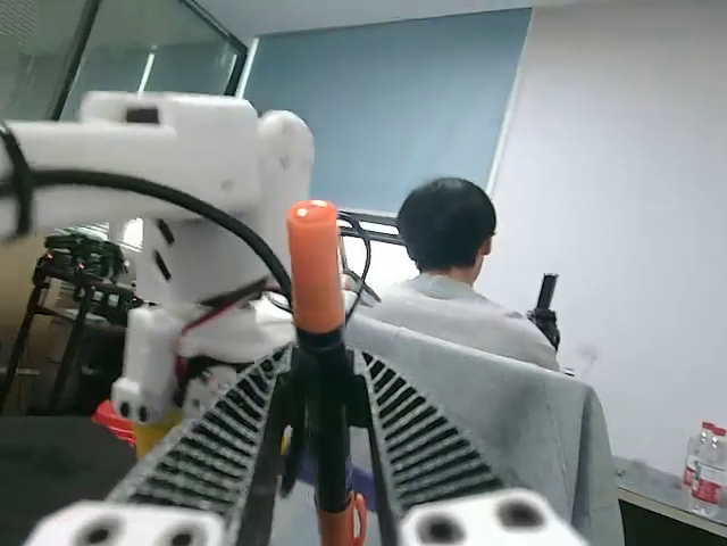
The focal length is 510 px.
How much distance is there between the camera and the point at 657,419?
1.73 metres

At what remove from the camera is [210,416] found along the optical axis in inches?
3.93

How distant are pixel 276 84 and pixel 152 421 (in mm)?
3225

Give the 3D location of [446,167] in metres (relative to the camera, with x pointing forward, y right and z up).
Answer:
(2.397, 0.416, 0.459)

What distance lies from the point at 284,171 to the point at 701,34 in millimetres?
2403

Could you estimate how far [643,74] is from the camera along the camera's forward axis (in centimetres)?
204.5

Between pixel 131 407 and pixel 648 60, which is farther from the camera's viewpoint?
pixel 648 60

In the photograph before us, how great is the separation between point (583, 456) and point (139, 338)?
53.6 cm

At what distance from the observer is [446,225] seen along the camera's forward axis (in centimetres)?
84.6

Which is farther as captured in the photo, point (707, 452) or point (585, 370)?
point (585, 370)

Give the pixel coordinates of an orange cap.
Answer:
(315, 267)

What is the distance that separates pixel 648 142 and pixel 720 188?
0.998 feet

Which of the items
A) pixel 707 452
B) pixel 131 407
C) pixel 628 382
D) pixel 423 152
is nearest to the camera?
pixel 131 407

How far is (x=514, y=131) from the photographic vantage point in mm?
2264

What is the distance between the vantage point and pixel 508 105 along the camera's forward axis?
231.2cm

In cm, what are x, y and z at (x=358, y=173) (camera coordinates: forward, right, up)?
(266.1, 0.5, 48.1)

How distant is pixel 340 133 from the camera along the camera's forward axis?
2795mm

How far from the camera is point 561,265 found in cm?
201.5
